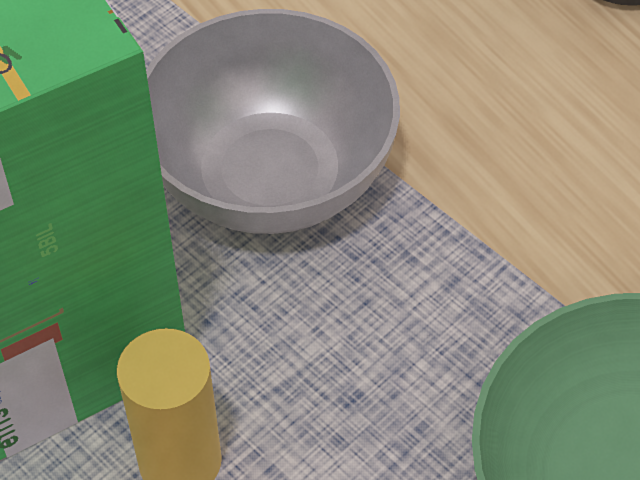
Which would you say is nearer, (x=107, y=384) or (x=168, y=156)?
(x=107, y=384)

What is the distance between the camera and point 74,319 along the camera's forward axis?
55.2 cm

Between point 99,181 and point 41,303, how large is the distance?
0.203 feet

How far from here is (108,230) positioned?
0.522 m

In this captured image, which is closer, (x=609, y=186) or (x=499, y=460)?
(x=499, y=460)

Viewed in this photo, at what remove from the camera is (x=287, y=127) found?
69.8cm

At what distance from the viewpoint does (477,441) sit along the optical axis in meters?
0.569

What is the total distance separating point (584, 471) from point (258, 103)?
239 millimetres

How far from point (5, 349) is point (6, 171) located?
9.8cm

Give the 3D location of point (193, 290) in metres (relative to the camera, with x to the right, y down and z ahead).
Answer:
(-0.057, 0.023, 0.649)

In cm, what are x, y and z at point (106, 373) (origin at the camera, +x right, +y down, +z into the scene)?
(-8.8, 5.5, 59.4)

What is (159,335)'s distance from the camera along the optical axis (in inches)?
21.53

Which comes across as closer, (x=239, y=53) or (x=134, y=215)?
(x=134, y=215)

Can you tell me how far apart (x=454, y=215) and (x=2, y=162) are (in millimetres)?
268

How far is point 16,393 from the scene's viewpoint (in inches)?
22.39

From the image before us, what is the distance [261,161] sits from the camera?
0.686 meters

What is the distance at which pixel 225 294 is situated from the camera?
2.126ft
